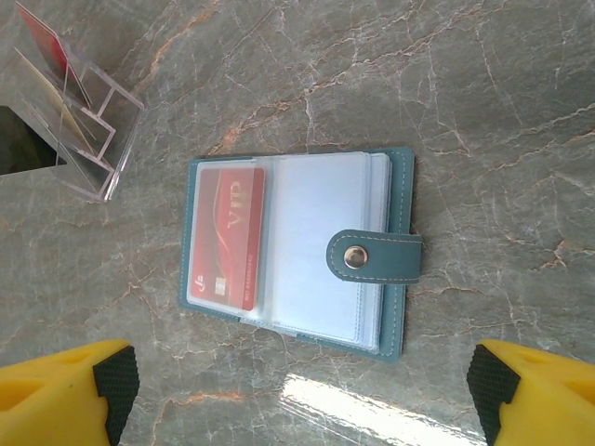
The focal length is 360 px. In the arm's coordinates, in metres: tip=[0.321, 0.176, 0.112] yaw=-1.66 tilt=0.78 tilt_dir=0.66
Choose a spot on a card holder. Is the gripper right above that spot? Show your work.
Card holder: pixel (399, 279)
Where the gripper would land: (415, 308)
Error right in the image ≈ 0.000 m
Error up in the image ≈ 0.015 m
Image right, in the arm's axes = (cos(yaw), sin(yaw)) = (cos(-1.66), sin(-1.66)) = (-0.089, -0.996)
Image up, in the arm's axes = (-sin(yaw), cos(yaw)) = (0.996, -0.089)
Move = error right * image right + error up * image up = 0.000 * (-0.089, -0.996) + 0.015 * (0.996, -0.089) = (0.015, -0.001) m
New position = tip + move = (0.321, 0.176) + (0.015, -0.001) = (0.336, 0.175) m
Length of the move = sqrt(0.015^2 + (-0.001)^2) = 0.015 m
Lined up (within 0.02 m)? 0.015 < 0.02, so yes
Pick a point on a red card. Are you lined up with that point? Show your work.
Red card: pixel (227, 237)
Where the gripper would land: (415, 308)
Error right in the image ≈ -0.113 m
Error up in the image ≈ 0.036 m
Image right, in the arm's axes = (cos(yaw), sin(yaw)) = (cos(-1.66), sin(-1.66)) = (-0.089, -0.996)
Image up, in the arm's axes = (-sin(yaw), cos(yaw)) = (0.996, -0.089)
Move = error right * image right + error up * image up = -0.113 * (-0.089, -0.996) + 0.036 * (0.996, -0.089) = (0.046, 0.109) m
New position = tip + move = (0.321, 0.176) + (0.046, 0.109) = (0.367, 0.285) m
Length of the move = sqrt(0.046^2 + 0.109^2) = 0.118 m
Lined up (within 0.02 m)? 0.118 >= 0.02, so no
